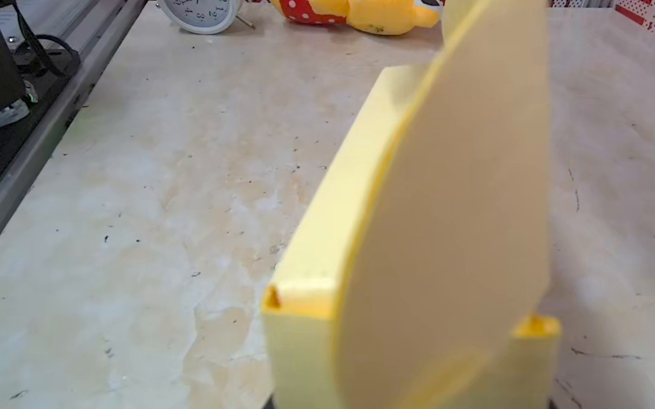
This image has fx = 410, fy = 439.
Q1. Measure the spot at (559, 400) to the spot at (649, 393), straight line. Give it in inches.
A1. Roughly 1.9in.

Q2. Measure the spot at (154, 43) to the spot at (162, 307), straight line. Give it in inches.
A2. Roughly 12.5in.

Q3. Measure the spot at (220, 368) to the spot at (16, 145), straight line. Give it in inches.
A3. Roughly 8.8in.

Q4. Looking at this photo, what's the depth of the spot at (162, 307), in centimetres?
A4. It's about 23.4cm away.

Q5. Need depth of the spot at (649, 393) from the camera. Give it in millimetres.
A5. Around 187mm.

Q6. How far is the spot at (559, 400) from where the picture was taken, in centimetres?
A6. The depth is 18.8cm.

